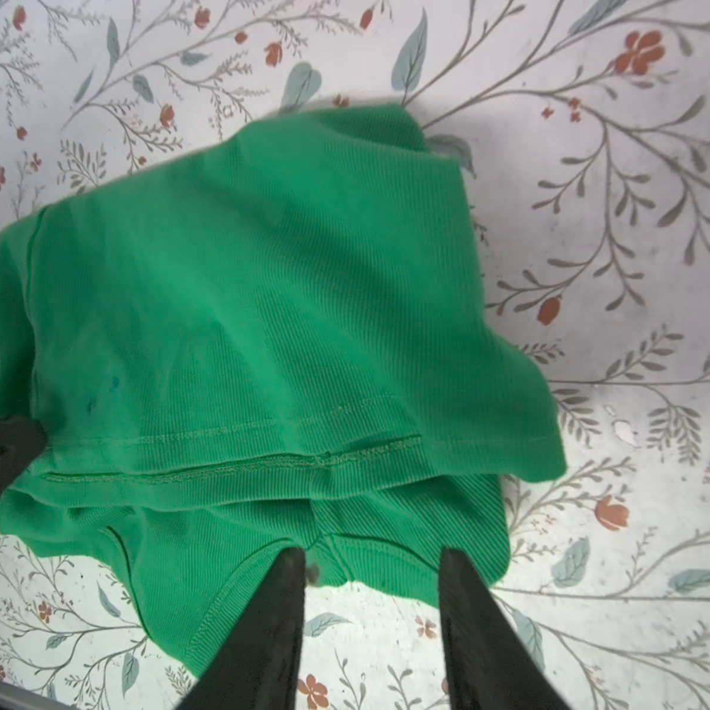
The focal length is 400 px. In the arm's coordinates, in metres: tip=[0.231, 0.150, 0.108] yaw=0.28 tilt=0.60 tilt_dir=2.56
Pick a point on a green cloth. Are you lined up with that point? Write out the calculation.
Green cloth: pixel (260, 368)
Going straight down, the gripper lands at: (438, 479)
Gap right in the image ≈ -0.072 m
Gap up in the image ≈ 0.040 m
Image right, in the arm's axes = (cos(yaw), sin(yaw)) = (cos(0.28), sin(0.28)) = (0.961, 0.276)
Image up, in the arm's axes = (-sin(yaw), cos(yaw)) = (-0.276, 0.961)
Move = gap right × image right + gap up × image up = -0.072 × (0.961, 0.276) + 0.040 × (-0.276, 0.961) = (-0.080, 0.019) m
Target = tip + move = (0.231, 0.150) + (-0.080, 0.019) = (0.151, 0.169) m
Distance to move = √((-0.080)² + 0.019²) = 0.082 m
Lined up (within 0.02 m)? 0.082 ≥ 0.02, so no
